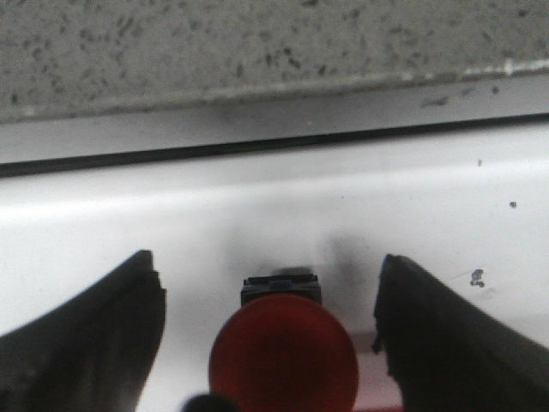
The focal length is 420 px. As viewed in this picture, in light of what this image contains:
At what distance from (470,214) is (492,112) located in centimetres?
7.1

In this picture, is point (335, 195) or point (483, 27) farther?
point (335, 195)

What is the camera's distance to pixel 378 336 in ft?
0.582

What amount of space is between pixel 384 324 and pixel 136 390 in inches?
2.44

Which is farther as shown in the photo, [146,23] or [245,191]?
[245,191]

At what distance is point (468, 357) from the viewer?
0.246 feet

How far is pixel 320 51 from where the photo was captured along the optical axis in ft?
0.314

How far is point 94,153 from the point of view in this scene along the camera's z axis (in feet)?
0.448

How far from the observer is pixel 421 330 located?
0.091 meters

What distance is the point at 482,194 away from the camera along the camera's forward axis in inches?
7.30

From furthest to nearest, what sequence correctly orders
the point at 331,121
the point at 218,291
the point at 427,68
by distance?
the point at 218,291 > the point at 331,121 > the point at 427,68

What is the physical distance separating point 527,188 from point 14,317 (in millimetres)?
231

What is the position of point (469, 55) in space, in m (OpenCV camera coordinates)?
(0.043, -0.029, 0.095)

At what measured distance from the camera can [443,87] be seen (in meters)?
0.099

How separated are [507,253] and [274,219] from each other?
101 mm

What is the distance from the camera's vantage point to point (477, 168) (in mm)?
187

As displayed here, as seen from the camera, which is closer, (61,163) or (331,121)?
(331,121)

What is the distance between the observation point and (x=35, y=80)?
9.7 cm

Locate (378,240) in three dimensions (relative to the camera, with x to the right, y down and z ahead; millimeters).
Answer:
(45, 23, 184)

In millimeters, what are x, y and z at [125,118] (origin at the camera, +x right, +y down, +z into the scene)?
(-36, -16, 100)

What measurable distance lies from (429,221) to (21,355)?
6.31 inches

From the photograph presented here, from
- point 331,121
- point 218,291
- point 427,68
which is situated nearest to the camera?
point 427,68

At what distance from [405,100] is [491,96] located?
2.3 centimetres
